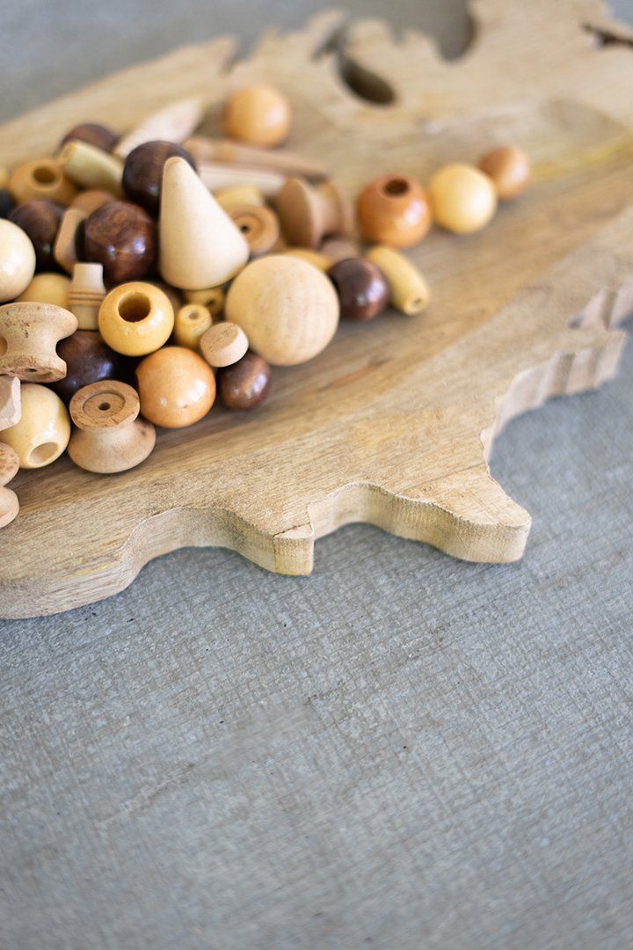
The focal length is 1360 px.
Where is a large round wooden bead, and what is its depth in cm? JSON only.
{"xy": [284, 309], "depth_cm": 41.3}
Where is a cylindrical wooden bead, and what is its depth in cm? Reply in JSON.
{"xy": [108, 428], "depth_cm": 39.2}
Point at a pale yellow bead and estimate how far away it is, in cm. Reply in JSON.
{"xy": [462, 199], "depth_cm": 46.3}
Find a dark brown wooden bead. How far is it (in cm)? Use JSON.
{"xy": [90, 363], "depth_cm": 40.4}
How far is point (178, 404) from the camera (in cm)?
40.4
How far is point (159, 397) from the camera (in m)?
0.403
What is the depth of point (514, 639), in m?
0.394
